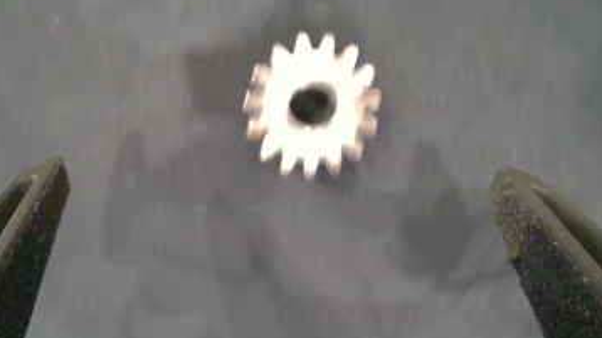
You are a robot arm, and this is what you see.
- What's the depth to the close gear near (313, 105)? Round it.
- 18cm
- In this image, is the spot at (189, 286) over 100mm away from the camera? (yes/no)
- yes
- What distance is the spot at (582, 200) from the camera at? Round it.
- 22cm
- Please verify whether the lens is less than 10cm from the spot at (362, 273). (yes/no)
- no
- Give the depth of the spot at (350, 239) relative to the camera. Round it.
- 21cm
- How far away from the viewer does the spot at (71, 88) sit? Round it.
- 19cm
